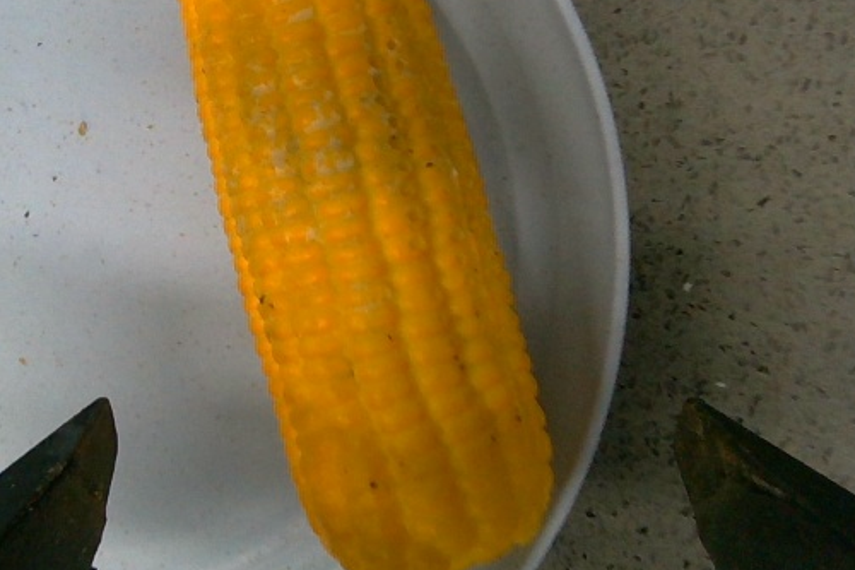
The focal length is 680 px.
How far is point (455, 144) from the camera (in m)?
0.117
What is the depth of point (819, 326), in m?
0.162
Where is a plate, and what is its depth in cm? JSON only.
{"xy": [5, 254], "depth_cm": 15.3}
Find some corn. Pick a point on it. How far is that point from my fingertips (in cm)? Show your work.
Where the fingertips would meet: at (380, 416), depth ≈ 10.0 cm
Corn: at (370, 264), depth ≈ 10.8 cm
Forward = object depth - fingertip depth = 10.8 - 10.0 = 0.8 cm
Right of the fingertips ≈ -0.1 cm
Down from the fingertips ≈ -2.2 cm
Straight-line distance = √(forward² + right² + down²) = √(0.8² + (-0.1)² + (-2.2)²) = 2.3 cm
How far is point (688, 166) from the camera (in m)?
0.163
